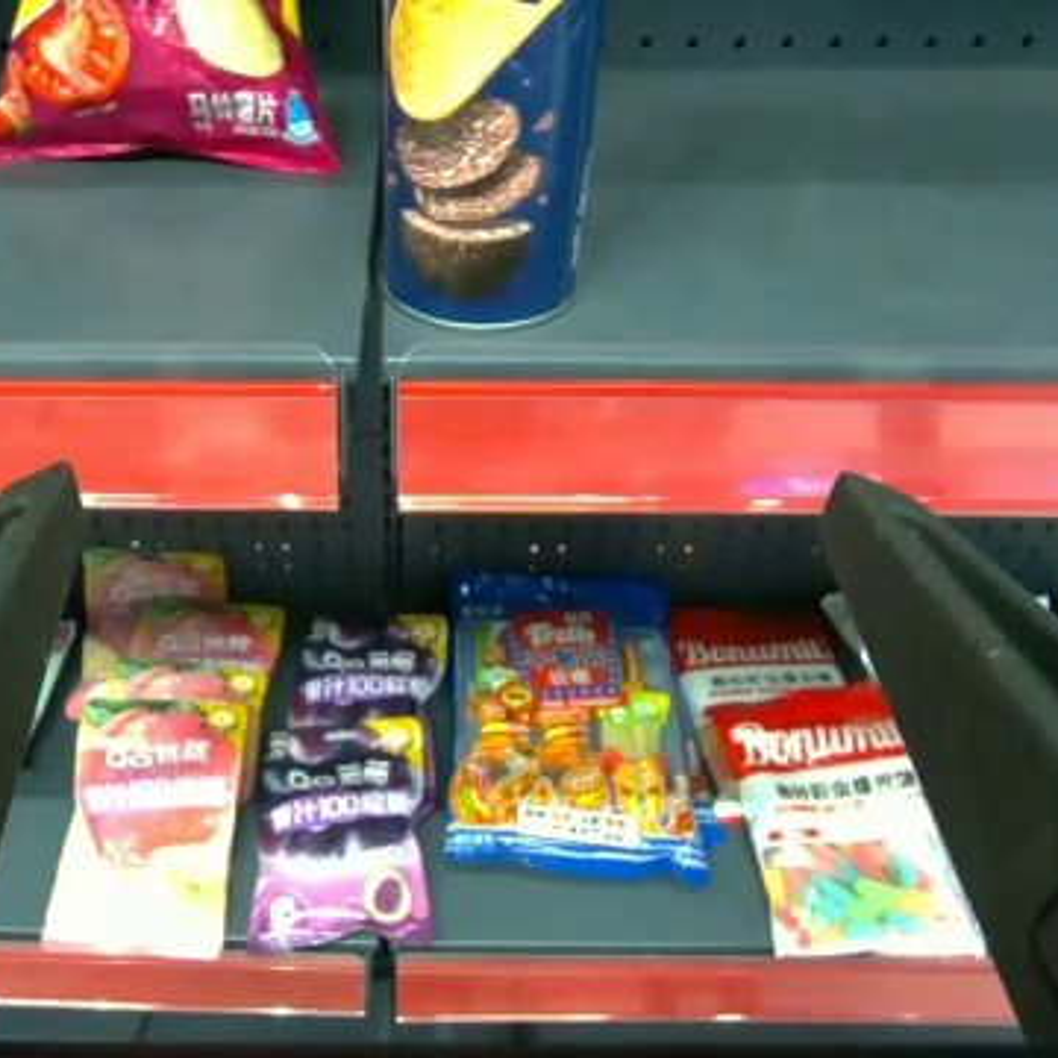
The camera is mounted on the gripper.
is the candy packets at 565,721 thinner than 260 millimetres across yes
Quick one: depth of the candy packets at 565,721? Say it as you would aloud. six hundred fifty-one millimetres
